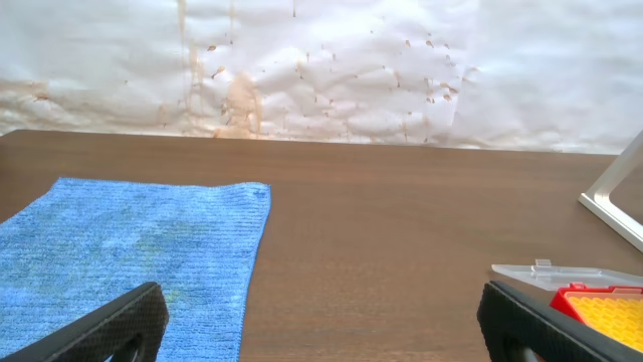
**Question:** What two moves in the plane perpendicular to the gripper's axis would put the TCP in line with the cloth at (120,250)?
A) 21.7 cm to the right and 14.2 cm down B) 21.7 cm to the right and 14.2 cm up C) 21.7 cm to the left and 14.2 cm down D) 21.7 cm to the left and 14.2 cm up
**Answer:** C) 21.7 cm to the left and 14.2 cm down

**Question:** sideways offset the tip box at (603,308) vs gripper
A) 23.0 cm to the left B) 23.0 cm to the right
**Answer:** B) 23.0 cm to the right

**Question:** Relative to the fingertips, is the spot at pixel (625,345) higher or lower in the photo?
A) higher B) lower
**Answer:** B) lower

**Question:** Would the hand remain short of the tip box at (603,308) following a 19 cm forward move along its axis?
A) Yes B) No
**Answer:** B) No

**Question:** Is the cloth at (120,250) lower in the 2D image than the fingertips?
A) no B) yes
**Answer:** A) no

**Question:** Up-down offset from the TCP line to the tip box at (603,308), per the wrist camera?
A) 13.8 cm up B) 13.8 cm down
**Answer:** B) 13.8 cm down

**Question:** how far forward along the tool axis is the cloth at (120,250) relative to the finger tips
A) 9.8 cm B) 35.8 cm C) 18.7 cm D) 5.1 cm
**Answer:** C) 18.7 cm

